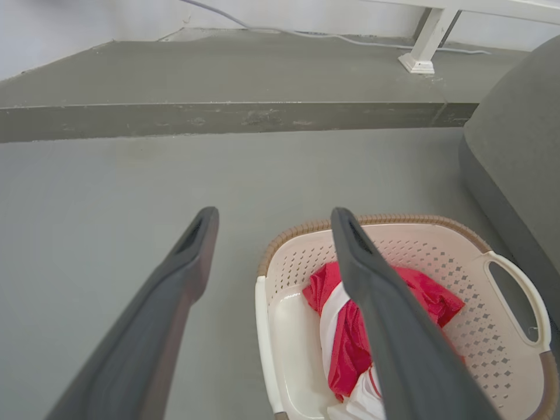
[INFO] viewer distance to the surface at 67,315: 14.0 in.
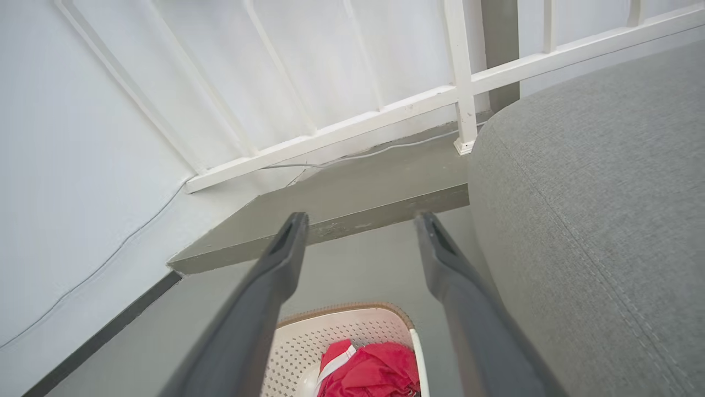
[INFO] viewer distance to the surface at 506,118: 13.3 in.
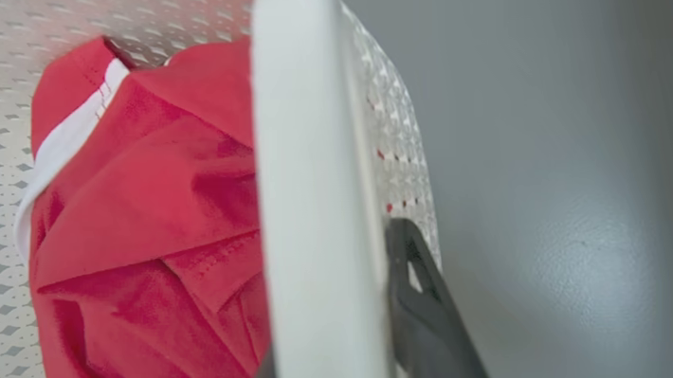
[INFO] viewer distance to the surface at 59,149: 7.7 in.
